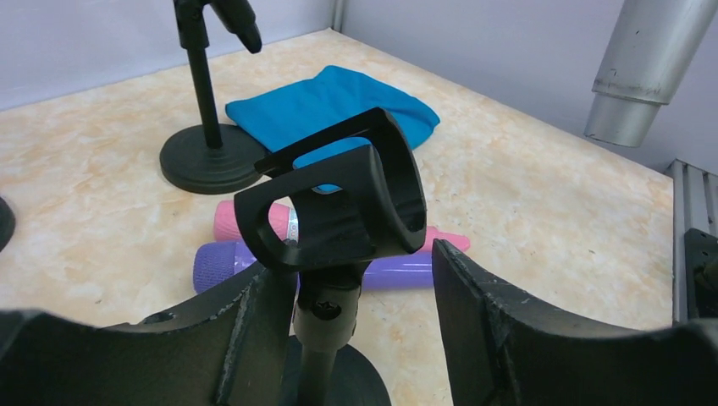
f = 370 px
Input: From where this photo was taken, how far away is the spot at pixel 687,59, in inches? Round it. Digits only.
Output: 6
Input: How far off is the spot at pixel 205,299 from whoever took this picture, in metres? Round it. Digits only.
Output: 0.09
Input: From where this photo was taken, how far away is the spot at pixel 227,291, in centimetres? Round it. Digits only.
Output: 9
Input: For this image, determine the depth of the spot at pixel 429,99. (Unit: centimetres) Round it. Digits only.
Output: 63
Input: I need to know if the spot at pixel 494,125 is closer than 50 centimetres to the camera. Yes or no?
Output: no
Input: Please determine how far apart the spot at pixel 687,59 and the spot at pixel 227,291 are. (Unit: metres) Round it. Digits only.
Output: 0.19
